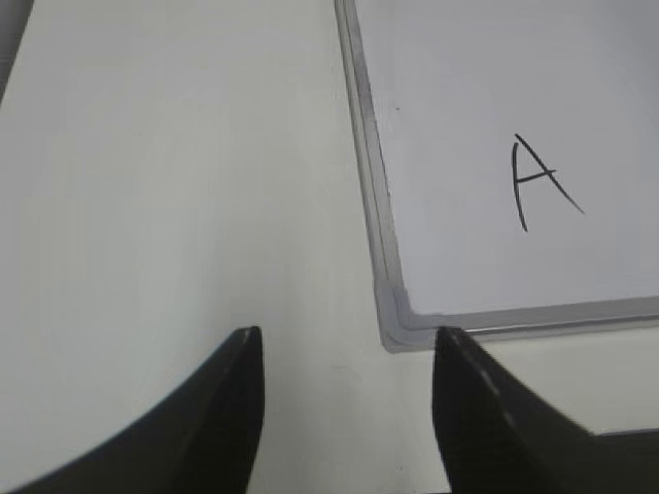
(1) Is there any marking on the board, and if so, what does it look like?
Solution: Yes, a capital letter A is drawn on it in thin dark strokes.
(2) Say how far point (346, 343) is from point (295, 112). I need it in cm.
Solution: 20.9
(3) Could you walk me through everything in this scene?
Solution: A whiteboard with a grey frame lies on a pale, mostly empty surface, and a dark handwritten letter is on it. Two black gripper fingers poke in from the bottom of the view. Darker areas show past the surface at the upper left corner and along the lower right.
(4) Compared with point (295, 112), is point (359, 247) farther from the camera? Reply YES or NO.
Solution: NO
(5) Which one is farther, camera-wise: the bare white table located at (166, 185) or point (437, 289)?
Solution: bare white table located at (166, 185)
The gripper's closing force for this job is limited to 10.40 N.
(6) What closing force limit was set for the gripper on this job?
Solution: The gripper's closing force is limited to 10.40 N.
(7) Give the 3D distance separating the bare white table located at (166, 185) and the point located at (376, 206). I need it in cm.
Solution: 16.9
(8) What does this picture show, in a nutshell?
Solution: It shows a gripper's view of a framed whiteboard with a handwritten letter, resting on a pale surface.
